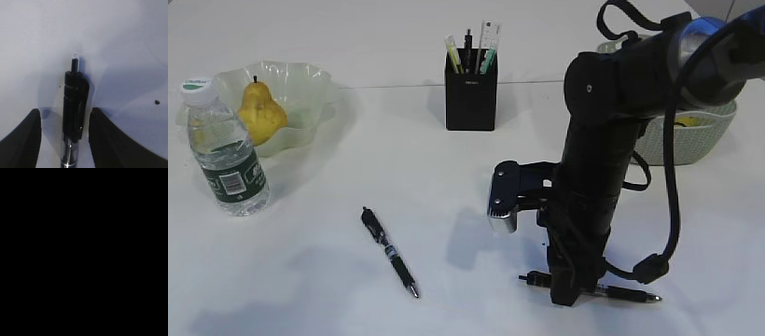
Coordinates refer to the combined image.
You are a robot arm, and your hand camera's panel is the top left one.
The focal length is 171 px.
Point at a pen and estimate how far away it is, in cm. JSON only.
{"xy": [72, 115], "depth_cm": 11.4}
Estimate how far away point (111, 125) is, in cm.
9.2
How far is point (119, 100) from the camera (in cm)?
11.5
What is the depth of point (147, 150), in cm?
7.1
